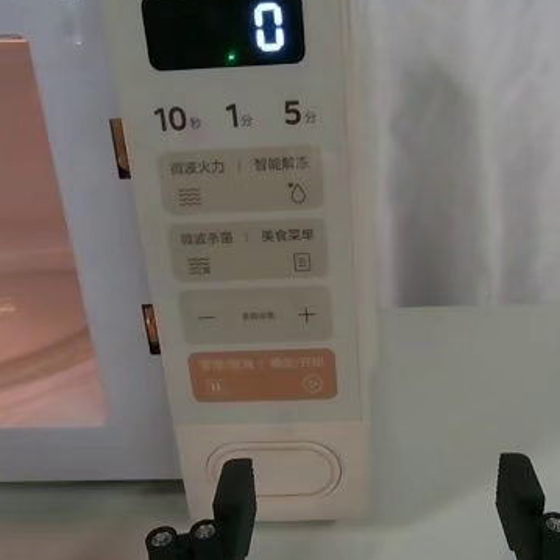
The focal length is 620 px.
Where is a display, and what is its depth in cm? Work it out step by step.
Location: (239, 25)
Edges: (145, 33), (301, 24)
Apparent size = √((301 − 145)² + (33 − 24)²) = 156 px
Actual size ≈ 5.1 cm
Distance from the camera = focal length × actual size / apparent size = 620 × 5.1 / 156 = 20.3 cm
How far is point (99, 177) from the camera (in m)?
0.22
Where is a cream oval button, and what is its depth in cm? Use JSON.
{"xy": [290, 468], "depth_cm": 26.1}
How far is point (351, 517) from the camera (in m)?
0.27
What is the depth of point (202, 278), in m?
0.23
